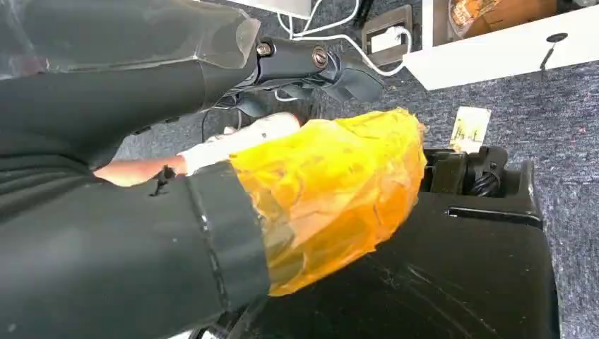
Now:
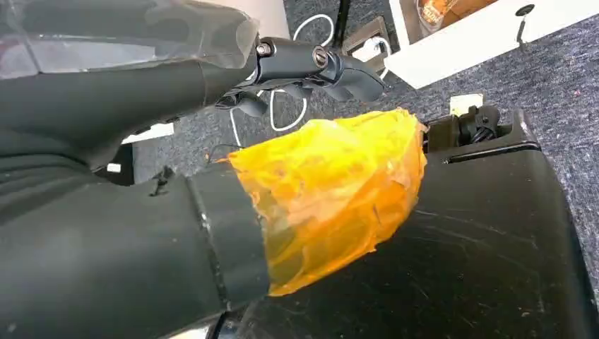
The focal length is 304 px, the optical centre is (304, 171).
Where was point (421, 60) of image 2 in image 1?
[439, 64]
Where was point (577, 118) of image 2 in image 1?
[575, 155]
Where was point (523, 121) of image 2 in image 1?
[530, 183]
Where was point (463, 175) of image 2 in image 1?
[462, 237]
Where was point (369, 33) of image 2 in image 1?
[393, 20]
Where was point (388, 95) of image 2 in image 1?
[398, 90]
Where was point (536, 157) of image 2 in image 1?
[538, 239]
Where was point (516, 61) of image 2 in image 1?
[533, 84]
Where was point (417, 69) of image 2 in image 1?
[433, 71]
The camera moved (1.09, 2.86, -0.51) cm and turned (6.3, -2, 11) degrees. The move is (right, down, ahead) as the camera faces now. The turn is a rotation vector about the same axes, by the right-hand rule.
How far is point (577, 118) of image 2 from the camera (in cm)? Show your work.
Match in image 1: (575, 155)
Lens distortion: small
Corrected for the turn = (575, 155) rotated by (-6.3, 2, -11) degrees = (587, 135)
Parallax in y = 135 − 118 = 17 px
Pixels from centre = 135 − 171 = -36 px
Depth = (focal length × move down − pixels from centre × move ahead) ÷ parallax = (304 × 2.86 − (-36) × (-0.51)) ÷ 17 = (869.44 − 18.36) ÷ 17 = 851.08 ÷ 17 = 50.1 cm
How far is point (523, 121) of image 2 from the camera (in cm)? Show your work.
Match in image 1: (530, 183)
Lens distortion: small
Corrected for the turn = (530, 183) rotated by (-6.3, 2, -11) degrees = (549, 171)
Parallax in y = 171 − 121 = 50 px
Pixels from centre = 171 − 171 = 0 px
Depth = (focal length × move down − pixels from centre × move ahead) ÷ parallax = (304 × 2.86 − 0 × (-0.51)) ÷ 50 = (869.44 − 0) ÷ 50 = 869.44 ÷ 50 = 17.4 cm
